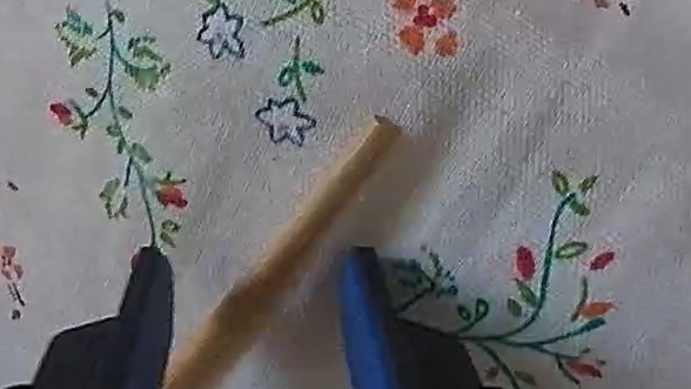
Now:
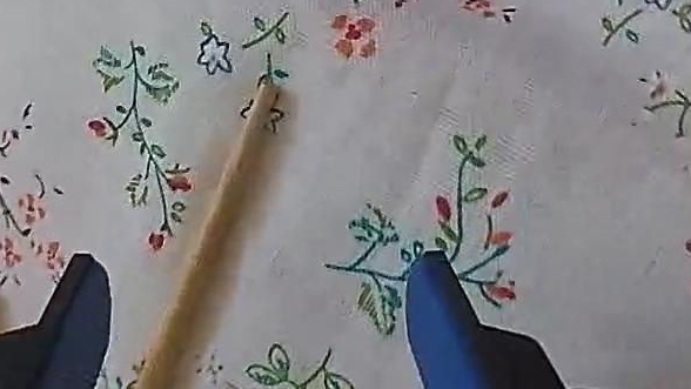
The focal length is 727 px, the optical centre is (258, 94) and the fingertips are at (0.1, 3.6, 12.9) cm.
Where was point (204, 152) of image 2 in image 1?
[206, 161]
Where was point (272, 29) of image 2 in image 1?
[306, 3]
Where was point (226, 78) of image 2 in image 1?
[236, 64]
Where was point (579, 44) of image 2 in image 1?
out of view
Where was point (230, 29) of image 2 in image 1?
out of view
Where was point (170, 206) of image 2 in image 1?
[159, 224]
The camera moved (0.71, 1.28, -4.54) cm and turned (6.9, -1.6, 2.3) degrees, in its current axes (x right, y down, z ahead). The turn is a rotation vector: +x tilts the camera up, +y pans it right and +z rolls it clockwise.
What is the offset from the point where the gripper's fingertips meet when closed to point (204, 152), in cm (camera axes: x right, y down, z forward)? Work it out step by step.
Match in image 1: (206, 161)
Lens distortion: small
Corrected for the turn = (206, 161) rotated by (-6.9, 1.6, -2.3) degrees = (230, 252)
Parallax in y = 252 − 152 = 100 px
Pixels from centre = 252 − 94 = 158 px
Depth = (focal length × move down − pixels from centre × move ahead) / parallax = (727 × 1.28 − 158 × (-4.54)) / 100 = (930.56 − (-717.32)) / 100 = 1647.88 / 100 = 16.5 cm
Right of the camera = (x − centre x) × depth / focal length = (204 − 258) × 16.5 / 727 = -1.2 cm
Down from the camera = (y − centre y) × depth / focal length = (152 − 94) × 16.5 / 727 = 1.3 cm
Offset = (right, down, depth) − fingertips = (-1.2, 1.3, 16.5) − (0.1, 3.6, 12.9) = (-1.3, -2.3, 3.6) cm
Between the fingers? no
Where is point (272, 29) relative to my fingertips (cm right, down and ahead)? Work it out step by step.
Match in image 1: (306, 3)
Lens distortion: small
Corrected for the turn = (306, 3) rotated by (-6.9, 1.6, -2.3) degrees = (324, 89)
Parallax in y = 89 − 29 = 60 px
Pixels from centre = 89 − 94 = -5 px
Depth = (focal length × move down − pixels from centre × move ahead) / parallax = (727 × 1.28 − (-5) × (-4.54)) / 60 = (930.56 − 22.7) / 60 = 907.86 / 60 = 15.1 cm
Right of the camera = (x − centre x) × depth / focal length = (272 − 258) × 15.1 / 727 = 0.3 cm
Down from the camera = (y − centre y) × depth / focal length = (29 − 94) × 15.1 / 727 = -1.4 cm
Offset = (right, down, depth) − fingertips = (0.3, -1.4, 15.1) − (0.1, 3.6, 12.9) = (0.2, -5.0, 2.2) cm
Between the fingers? no
